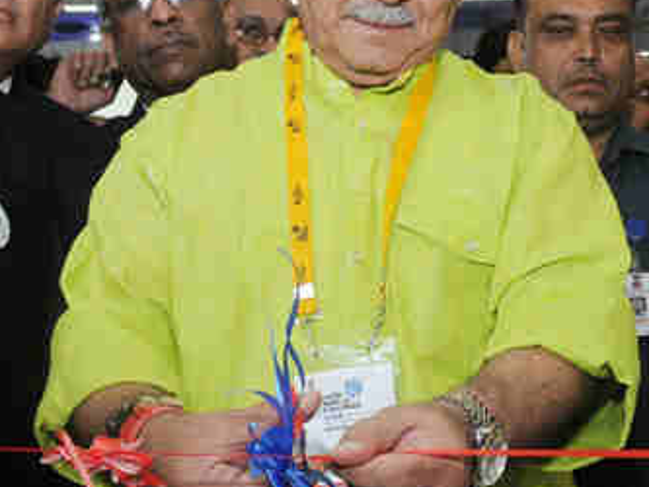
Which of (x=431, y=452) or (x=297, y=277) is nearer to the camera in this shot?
(x=431, y=452)

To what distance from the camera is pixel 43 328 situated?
192 centimetres

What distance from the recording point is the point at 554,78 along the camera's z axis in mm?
2972

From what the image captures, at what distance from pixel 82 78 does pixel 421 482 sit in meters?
2.68

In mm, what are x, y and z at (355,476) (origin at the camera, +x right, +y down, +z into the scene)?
(35, 253, 1145)

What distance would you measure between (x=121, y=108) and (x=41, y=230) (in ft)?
12.1

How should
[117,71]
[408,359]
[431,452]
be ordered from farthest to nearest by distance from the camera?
[117,71] > [408,359] > [431,452]

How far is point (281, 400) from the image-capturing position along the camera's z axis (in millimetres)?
1190

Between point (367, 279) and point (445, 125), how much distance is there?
25cm

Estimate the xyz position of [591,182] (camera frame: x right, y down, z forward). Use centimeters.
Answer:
(37, -9, 143)

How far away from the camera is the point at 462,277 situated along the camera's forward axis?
4.53 ft

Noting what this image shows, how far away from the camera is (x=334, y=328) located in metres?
1.36

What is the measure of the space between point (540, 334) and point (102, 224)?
0.61 m

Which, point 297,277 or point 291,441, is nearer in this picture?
point 291,441

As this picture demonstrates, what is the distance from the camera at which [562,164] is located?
55.4 inches

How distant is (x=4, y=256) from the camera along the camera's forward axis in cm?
186

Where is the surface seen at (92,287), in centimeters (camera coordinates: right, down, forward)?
(-31, 6, 142)

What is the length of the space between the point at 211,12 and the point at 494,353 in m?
2.12

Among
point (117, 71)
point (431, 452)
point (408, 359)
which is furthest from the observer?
point (117, 71)

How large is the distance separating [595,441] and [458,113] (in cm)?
48

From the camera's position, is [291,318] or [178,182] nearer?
[291,318]

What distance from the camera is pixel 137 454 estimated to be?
4.05 feet

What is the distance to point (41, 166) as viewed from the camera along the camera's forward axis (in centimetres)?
212
